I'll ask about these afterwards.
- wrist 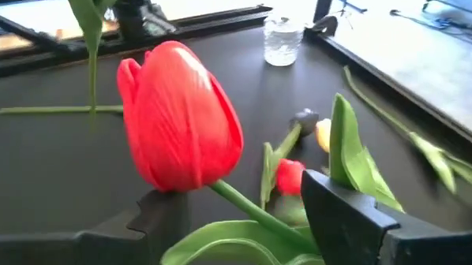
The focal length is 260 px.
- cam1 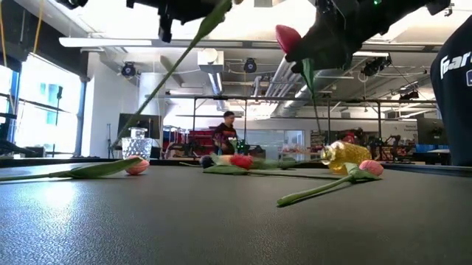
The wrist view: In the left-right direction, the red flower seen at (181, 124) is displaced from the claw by 2.5 centimeters to the left.
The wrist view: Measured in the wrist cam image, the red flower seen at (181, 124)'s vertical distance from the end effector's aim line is 3.1 centimeters up.
